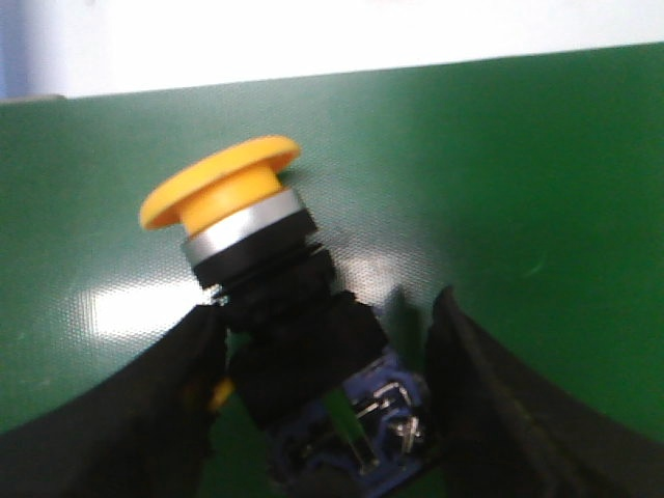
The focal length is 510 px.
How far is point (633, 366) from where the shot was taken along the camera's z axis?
0.496 ft

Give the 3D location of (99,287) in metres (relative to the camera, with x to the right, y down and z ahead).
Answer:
(-0.066, 0.018, 0.145)

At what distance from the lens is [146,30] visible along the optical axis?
224 millimetres

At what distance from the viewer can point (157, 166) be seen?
149 millimetres

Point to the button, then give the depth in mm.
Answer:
(220, 191), 108 mm

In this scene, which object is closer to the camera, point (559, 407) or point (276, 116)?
point (559, 407)

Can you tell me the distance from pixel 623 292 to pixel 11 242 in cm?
17.8

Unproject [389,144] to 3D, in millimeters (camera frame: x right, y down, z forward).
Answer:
(17, -24, 153)

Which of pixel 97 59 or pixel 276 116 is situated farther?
pixel 97 59

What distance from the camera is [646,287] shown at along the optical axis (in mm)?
153

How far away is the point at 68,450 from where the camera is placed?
2.48 inches

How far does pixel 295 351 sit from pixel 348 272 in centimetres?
4.5

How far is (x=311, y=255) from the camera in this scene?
0.12 metres

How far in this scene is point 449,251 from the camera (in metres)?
0.15

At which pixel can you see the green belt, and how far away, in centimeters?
[519,165], 15.5 centimeters

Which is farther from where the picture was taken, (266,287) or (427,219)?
(427,219)

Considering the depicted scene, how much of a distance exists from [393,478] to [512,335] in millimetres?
63

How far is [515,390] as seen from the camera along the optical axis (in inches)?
3.16

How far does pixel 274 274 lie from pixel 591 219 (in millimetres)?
102
